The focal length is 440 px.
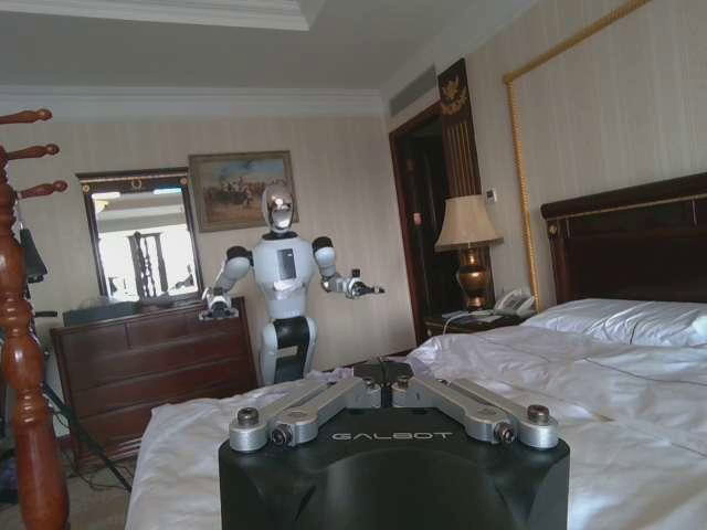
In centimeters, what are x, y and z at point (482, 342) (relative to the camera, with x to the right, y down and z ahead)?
(48.2, 27.3, 166.1)

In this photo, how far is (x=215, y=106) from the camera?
3.43 metres

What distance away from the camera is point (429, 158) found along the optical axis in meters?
3.89

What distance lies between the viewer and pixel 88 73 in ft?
9.36

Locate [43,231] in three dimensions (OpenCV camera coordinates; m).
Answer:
(-2.139, -0.275, 2.956)

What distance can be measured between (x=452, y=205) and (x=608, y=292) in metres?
1.02

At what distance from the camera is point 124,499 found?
2196 mm

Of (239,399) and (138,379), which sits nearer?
(239,399)

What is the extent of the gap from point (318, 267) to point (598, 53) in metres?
1.70

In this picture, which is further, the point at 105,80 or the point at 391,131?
the point at 391,131

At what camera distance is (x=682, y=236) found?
5.887ft

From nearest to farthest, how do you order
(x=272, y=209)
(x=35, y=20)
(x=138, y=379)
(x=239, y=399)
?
1. (x=239, y=399)
2. (x=272, y=209)
3. (x=35, y=20)
4. (x=138, y=379)

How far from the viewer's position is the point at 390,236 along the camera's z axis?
157.65 inches

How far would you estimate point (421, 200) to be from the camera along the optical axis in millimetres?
3969

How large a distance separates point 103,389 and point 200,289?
3.137 feet

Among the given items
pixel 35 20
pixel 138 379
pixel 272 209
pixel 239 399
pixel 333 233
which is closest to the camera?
pixel 239 399

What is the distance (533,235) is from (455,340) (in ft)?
3.80

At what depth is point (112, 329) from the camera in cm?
271.8

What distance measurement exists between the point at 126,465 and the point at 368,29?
3.14 metres

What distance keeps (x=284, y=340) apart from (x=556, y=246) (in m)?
1.53

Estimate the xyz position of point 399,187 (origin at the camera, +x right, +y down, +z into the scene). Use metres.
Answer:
(0.396, -0.767, 3.968)

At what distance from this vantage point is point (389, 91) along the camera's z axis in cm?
381.3

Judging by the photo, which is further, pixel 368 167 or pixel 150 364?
pixel 368 167
